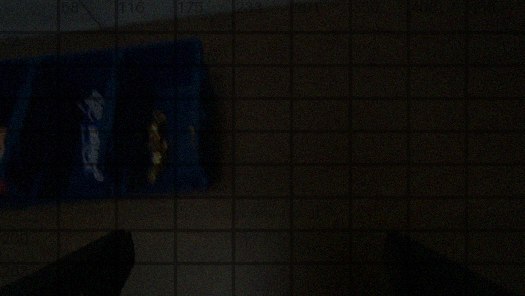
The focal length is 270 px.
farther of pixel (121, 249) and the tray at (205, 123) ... the tray at (205, 123)
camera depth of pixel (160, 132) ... 13.8 inches
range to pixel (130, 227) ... 12.4 inches
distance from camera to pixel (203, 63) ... 12.2 inches
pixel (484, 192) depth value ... 12.0 inches
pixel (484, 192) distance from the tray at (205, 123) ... 12.9 inches
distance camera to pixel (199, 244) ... 11.9 inches
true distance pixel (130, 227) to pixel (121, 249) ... 10.1 inches
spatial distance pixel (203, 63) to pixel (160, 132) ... 4.3 inches
